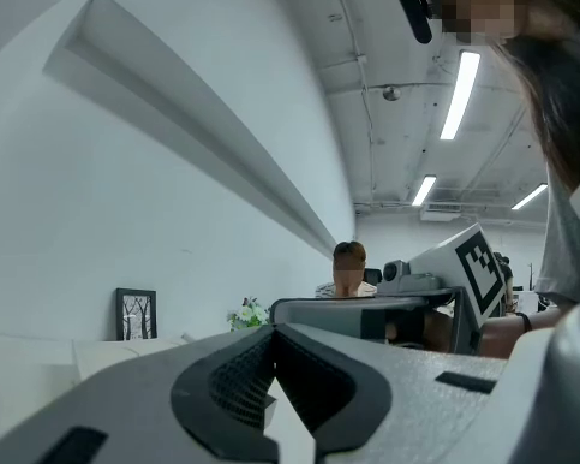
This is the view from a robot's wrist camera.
Estimate how far from the lens the surface at x=328, y=136 is. approximately 74.7 in
Estimate how far from the lens the surface at x=144, y=100 is. approximately 14.5 in
Estimate how far from the lens the surface at x=183, y=290 is. approximately 20.7 in
Estimate how far from the lens the surface at x=429, y=154 is. approximately 107.3 in
Estimate how far from the lens the surface at x=228, y=244 is. approximately 29.2 in
